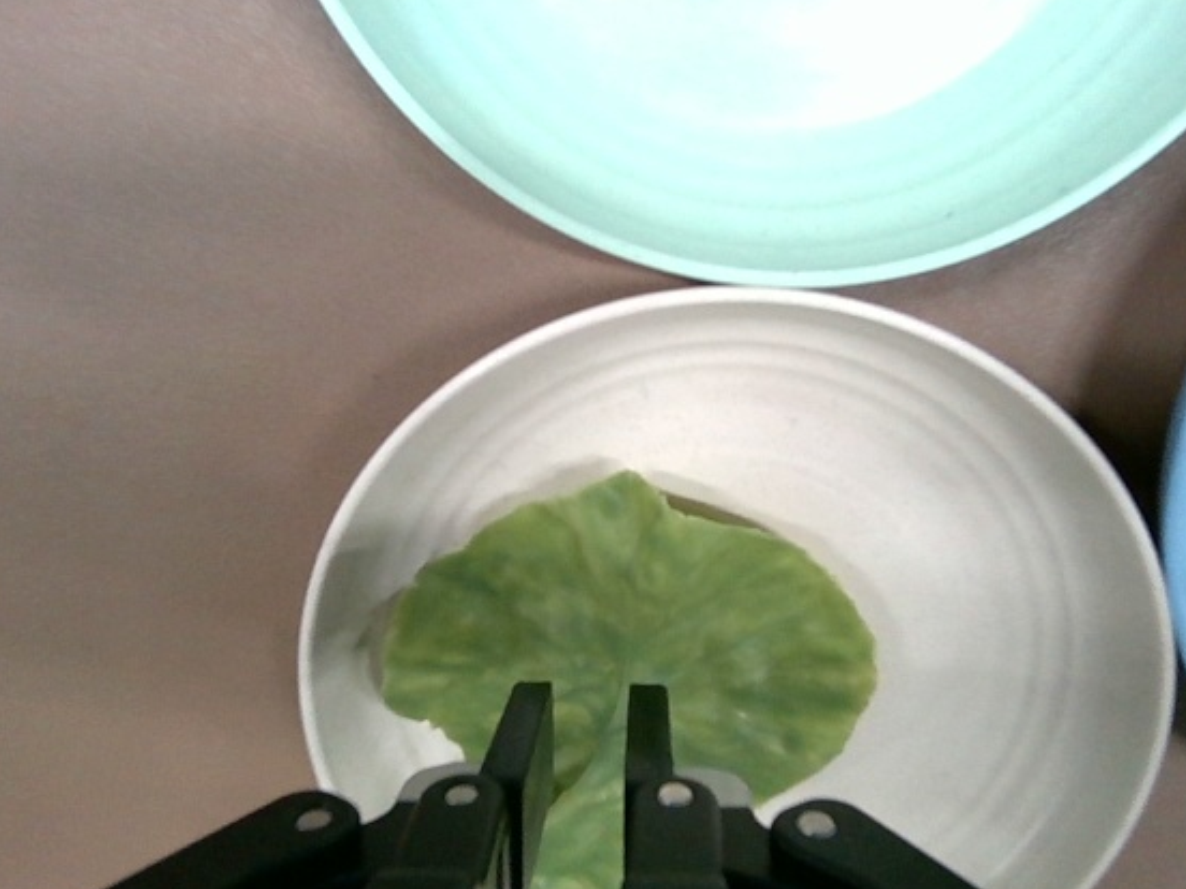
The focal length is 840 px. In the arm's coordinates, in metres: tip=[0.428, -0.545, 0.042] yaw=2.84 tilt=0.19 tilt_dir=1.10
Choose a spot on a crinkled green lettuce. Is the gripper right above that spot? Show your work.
Crinkled green lettuce: pixel (598, 591)
Where the gripper would land: (602, 665)
Error right in the image: about 0.000 m
Error up in the image: about 0.020 m
Image right, in the arm's axes = (cos(yaw), sin(yaw)) = (cos(2.84), sin(2.84)) = (-0.955, 0.297)
Image up, in the arm's axes = (-sin(yaw), cos(yaw)) = (-0.297, -0.955)
Move = error right * image right + error up * image up = 0.000 * (-0.955, 0.297) + 0.020 * (-0.297, -0.955) = (-0.006, -0.019) m
New position = tip + move = (0.428, -0.545) + (-0.006, -0.019) = (0.422, -0.564) m
Distance to move = sqrt((-0.006)^2 + (-0.019)^2) = 0.01992 m
Lined up (within 0.02 m)? 0.01992 < 0.02, so yes
